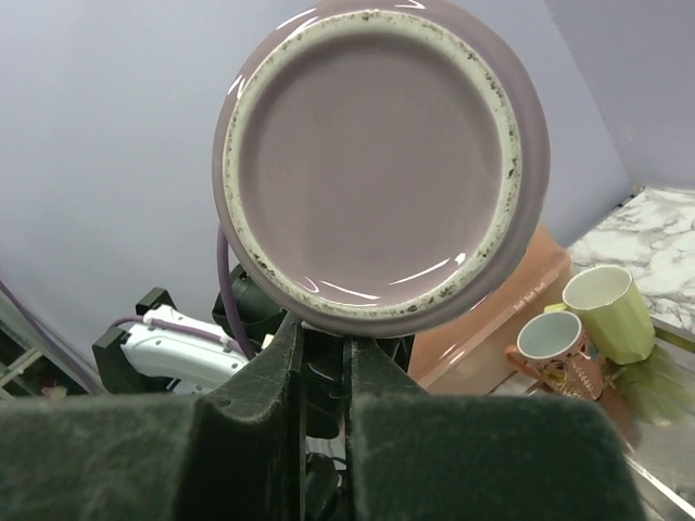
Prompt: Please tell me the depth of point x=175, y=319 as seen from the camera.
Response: That's 0.436 meters.

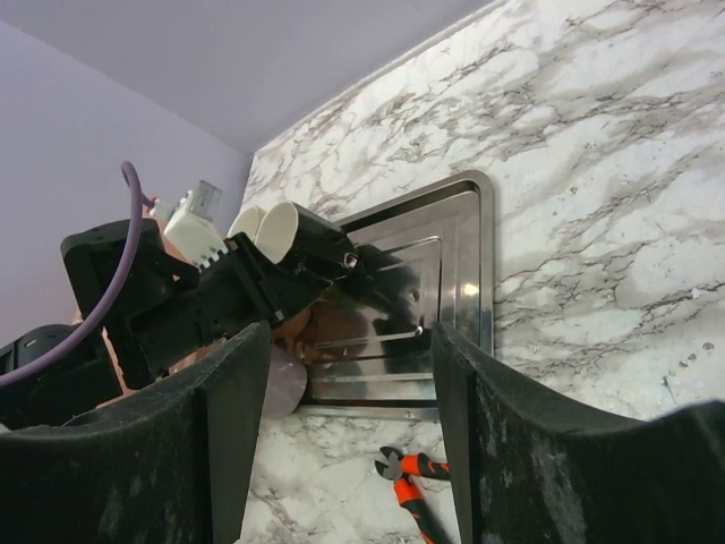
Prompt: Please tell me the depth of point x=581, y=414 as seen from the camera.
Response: That's 0.073 meters.

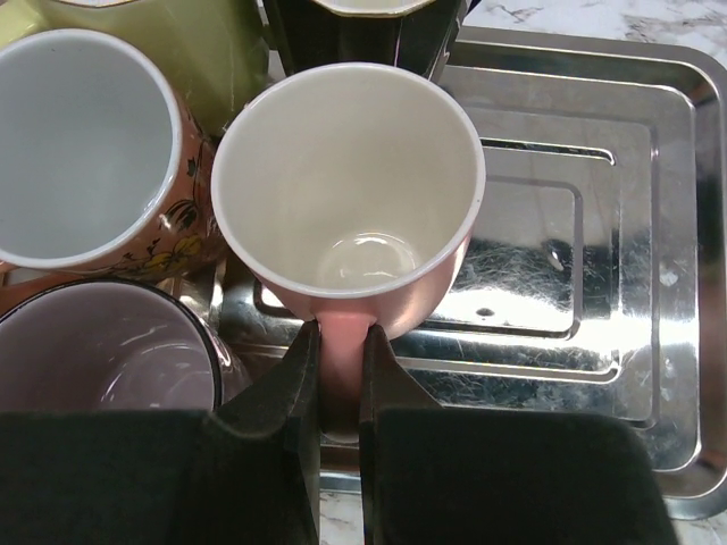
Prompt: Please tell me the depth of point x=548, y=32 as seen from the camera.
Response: That's 0.268 meters.

